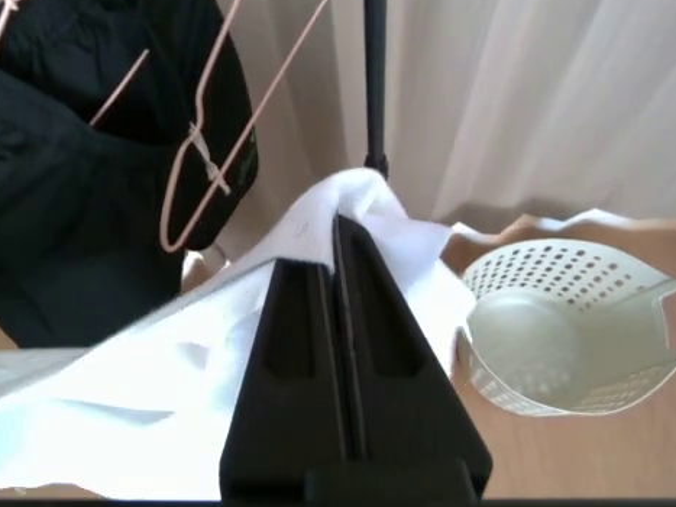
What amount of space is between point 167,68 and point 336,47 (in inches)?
13.21

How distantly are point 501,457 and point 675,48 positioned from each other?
93.4 cm

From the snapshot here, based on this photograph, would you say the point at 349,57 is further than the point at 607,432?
No

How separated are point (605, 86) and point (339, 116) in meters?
0.481

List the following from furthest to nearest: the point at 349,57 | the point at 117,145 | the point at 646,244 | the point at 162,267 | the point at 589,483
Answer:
the point at 646,244
the point at 589,483
the point at 349,57
the point at 162,267
the point at 117,145

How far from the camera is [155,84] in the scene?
502 mm

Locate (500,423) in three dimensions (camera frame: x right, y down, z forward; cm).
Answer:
(41.1, 43.4, 123.8)

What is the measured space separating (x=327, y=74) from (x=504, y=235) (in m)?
0.837

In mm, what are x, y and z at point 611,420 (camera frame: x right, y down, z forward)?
(674, 414, 1225)

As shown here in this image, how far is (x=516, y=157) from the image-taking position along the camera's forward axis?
107.1cm

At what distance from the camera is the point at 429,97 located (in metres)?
0.896

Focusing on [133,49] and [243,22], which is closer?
[133,49]

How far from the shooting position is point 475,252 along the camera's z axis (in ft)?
4.717

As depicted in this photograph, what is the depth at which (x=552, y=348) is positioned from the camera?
127.9 cm

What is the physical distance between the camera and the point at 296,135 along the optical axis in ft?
3.172

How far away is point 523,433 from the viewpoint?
122.5 cm

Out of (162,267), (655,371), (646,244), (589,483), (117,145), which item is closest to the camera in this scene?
(117,145)

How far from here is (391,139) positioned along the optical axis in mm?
1008

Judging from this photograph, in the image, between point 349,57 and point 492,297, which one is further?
point 492,297

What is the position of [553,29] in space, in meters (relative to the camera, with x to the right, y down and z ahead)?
(0.337, -0.352, 0.764)

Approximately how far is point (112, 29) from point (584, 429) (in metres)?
1.315

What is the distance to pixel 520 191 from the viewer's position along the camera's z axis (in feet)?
3.972

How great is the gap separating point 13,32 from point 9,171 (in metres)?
0.123
